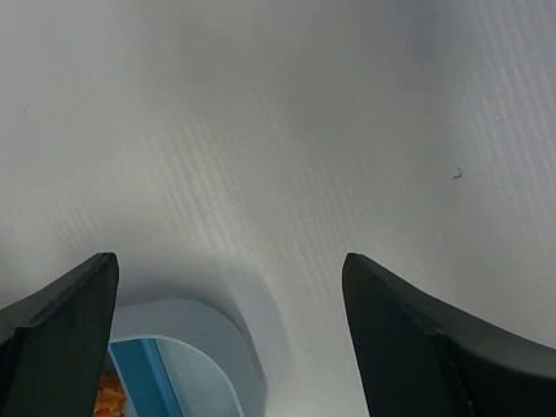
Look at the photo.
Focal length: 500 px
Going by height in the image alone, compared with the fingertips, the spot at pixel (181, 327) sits lower.
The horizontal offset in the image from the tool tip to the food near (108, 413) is 7.0 centimeters left.
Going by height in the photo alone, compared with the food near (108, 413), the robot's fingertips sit higher.
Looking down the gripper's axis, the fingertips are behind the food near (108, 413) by 0.9 centimeters.
